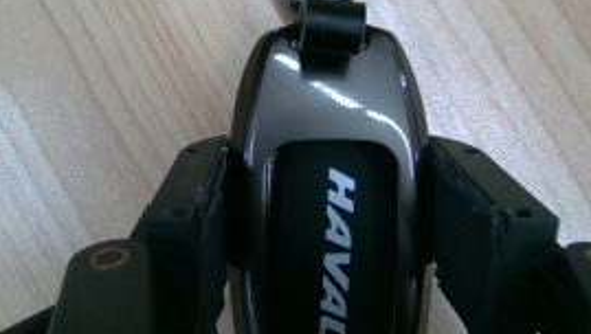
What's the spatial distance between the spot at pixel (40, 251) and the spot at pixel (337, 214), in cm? About 7.4 centimetres.
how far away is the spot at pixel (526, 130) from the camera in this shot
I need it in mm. About 111 millimetres.
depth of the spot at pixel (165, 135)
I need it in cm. About 11.2 centimetres.
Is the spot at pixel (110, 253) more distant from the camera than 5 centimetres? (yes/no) Yes.
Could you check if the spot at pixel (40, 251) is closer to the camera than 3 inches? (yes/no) No.
